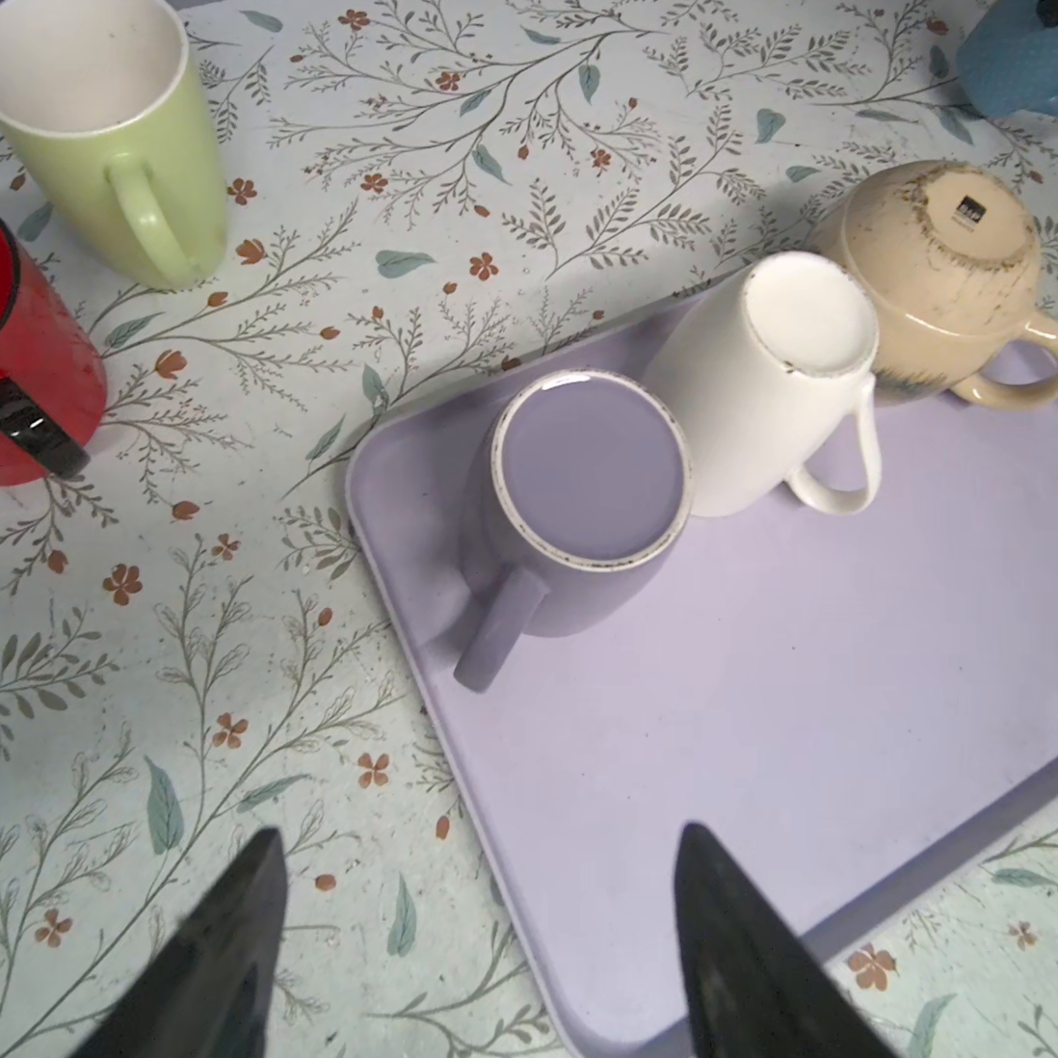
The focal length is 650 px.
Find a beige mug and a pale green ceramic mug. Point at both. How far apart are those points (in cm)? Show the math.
Beige mug: at (931, 229), depth ≈ 27.7 cm
Pale green ceramic mug: at (83, 72), depth ≈ 29.2 cm
Gap across the image ≈ 37.8 cm
Depth gap = 29.2 - 27.7 = 1.5 cm
Straight-line distance = √(gap across the image² + depth gap²) = √(37.8² + 1.5²) = 37.8 cm
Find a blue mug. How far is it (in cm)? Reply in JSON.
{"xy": [1027, 61], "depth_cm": 37.8}
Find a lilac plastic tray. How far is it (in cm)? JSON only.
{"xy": [854, 687], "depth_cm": 29.8}
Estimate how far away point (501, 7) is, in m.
0.434
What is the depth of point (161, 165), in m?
0.267
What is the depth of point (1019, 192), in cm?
41.6
